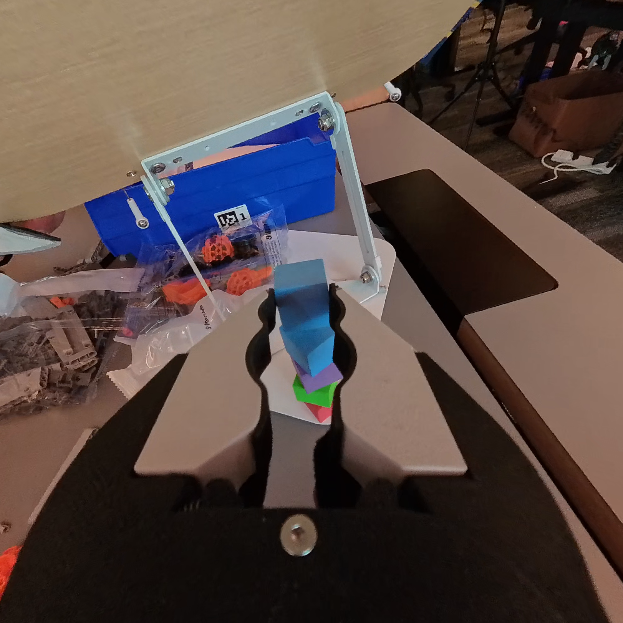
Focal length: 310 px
For this image, determine the depth of pixel (217, 62). Round it.
Pixel (217, 62) sits about 15cm away.
If I drew a straight line from pixel (403, 325) to pixel (505, 56), how long would it be? Round it.
Close to 373cm.
Find the depth of pixel (430, 188). Round it.
It's about 42cm away.
Estimate depth: pixel (505, 56). Round it.
Approximately 282cm.
